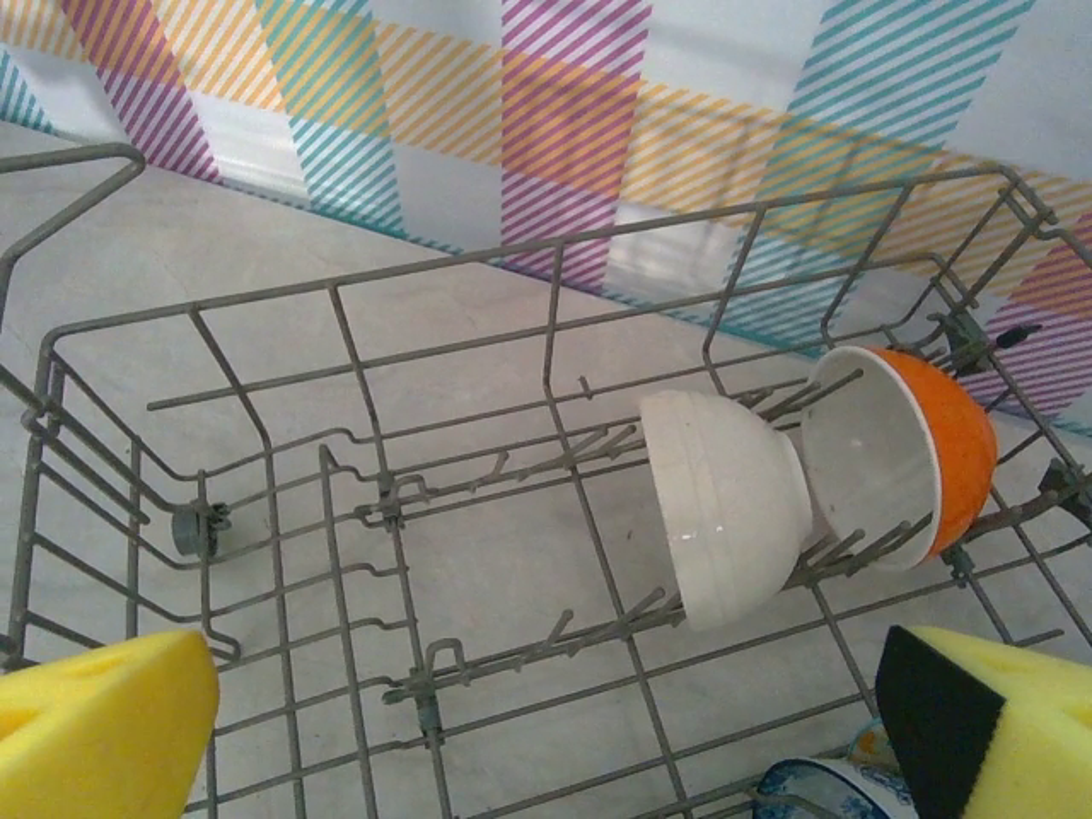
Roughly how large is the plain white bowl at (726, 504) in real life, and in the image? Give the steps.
Actual span: about 9.3 cm
Edge pixels: (710, 397), (758, 605)
Span in pixels = sqrt((758 - 710)^2 + (605 - 397)^2) = 213 px
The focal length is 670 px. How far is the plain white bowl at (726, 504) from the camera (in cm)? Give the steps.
Depth = focal length * actual span / span in pixels = 670 * 9.3 / 213 = 29.3 cm
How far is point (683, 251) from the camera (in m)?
0.489
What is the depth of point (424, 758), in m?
0.349
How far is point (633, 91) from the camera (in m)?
0.405
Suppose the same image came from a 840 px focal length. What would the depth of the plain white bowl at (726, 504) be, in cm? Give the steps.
Depth = focal length * actual span / span in pixels = 840 * 9.3 / 213 = 36.7 cm
